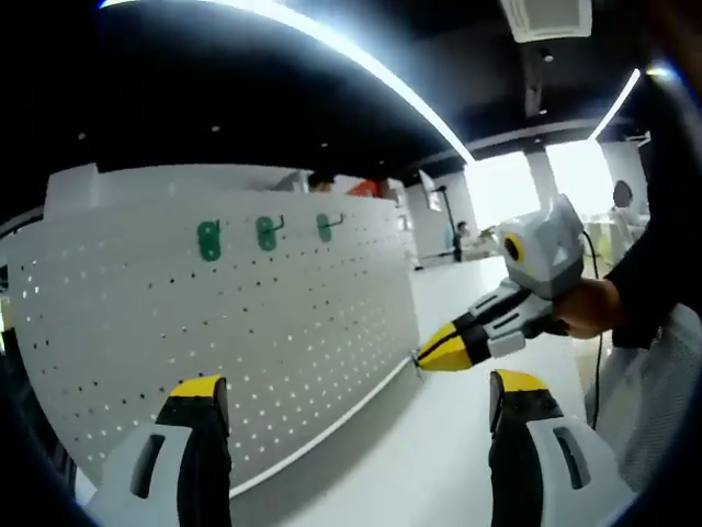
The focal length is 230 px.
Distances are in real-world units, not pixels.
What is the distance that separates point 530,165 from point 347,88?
4.080 metres

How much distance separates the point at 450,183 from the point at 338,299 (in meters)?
5.236

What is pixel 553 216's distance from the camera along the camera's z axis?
0.436 ft

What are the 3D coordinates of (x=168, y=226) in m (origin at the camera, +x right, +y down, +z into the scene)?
(-0.195, -0.044, 0.182)

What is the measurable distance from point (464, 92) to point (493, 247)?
2.283m

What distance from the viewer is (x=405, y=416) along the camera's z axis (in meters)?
0.315

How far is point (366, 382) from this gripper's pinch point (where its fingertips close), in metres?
0.310

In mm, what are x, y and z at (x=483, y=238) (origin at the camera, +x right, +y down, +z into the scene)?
(1970, -465, 3206)

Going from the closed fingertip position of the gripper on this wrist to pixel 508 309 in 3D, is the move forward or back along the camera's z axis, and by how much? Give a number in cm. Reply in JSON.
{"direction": "forward", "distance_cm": 6.8}

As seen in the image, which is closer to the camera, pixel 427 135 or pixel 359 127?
pixel 359 127

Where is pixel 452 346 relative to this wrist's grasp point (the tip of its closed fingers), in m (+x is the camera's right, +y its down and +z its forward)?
(0.086, 0.016, 0.058)

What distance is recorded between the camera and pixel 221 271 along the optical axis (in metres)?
0.228

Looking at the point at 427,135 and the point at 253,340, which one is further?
the point at 427,135

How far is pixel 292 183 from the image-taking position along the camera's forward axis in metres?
2.831

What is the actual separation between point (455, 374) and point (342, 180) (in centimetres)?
401.8

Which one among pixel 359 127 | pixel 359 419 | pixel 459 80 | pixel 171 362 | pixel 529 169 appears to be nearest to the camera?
pixel 171 362

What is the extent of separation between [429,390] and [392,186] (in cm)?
441.9

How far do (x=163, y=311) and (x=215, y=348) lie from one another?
0.070 meters

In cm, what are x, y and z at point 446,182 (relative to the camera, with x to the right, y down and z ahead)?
(206.8, -194.8, 474.9)

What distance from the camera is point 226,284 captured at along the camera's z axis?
23.2 centimetres

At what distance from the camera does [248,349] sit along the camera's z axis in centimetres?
24.0

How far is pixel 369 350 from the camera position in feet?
1.332

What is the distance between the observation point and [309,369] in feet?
0.994

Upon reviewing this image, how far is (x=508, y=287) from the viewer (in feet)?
0.662

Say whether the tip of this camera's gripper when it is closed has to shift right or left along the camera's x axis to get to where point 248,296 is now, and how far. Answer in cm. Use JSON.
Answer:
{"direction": "left", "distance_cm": 12.2}

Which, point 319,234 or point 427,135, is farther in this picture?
point 427,135

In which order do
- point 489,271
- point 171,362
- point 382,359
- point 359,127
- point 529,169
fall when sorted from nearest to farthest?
point 171,362 → point 382,359 → point 489,271 → point 359,127 → point 529,169
